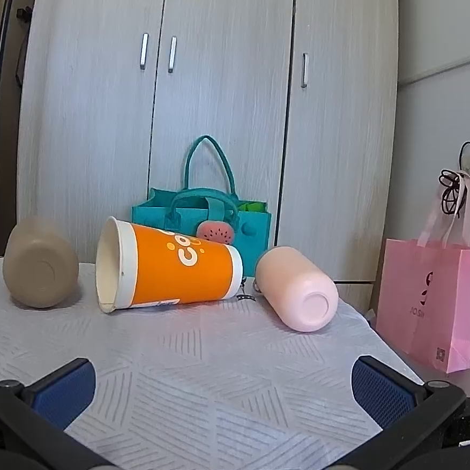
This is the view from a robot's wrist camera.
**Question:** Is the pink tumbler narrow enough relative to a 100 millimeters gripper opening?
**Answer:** yes

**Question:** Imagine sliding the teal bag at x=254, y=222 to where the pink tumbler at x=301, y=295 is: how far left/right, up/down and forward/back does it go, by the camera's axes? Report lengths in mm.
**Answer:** right by 3 millimeters, down by 122 millimeters, back by 491 millimeters

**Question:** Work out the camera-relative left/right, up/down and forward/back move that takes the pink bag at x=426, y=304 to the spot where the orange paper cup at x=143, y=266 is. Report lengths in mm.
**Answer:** left by 520 millimeters, up by 80 millimeters, back by 459 millimeters

